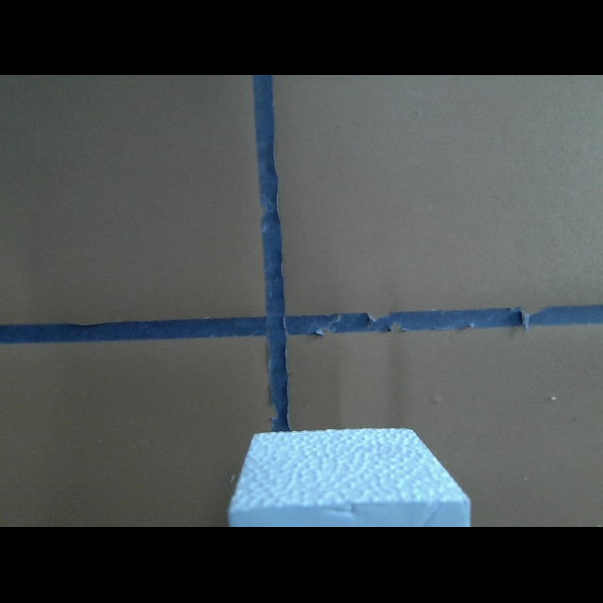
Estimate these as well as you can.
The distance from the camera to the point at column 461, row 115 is 223 millimeters.
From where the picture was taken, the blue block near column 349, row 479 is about 94 millimeters away.
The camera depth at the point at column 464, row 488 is 222 millimeters.
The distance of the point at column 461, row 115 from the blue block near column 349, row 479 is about 199 millimeters.
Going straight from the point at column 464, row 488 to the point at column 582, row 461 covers 62 millimeters.
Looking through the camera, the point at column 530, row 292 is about 222 millimeters away.
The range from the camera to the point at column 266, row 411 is 222 millimeters.
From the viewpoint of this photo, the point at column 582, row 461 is 222 millimeters away.
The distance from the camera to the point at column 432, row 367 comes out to 222 millimeters.
